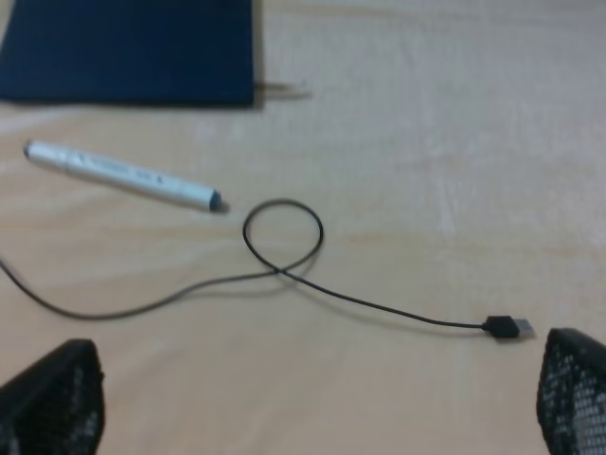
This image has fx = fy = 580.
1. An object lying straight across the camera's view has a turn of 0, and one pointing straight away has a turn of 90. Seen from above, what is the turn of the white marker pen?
16°
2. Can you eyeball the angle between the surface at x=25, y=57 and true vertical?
89°
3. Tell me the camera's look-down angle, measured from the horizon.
56°
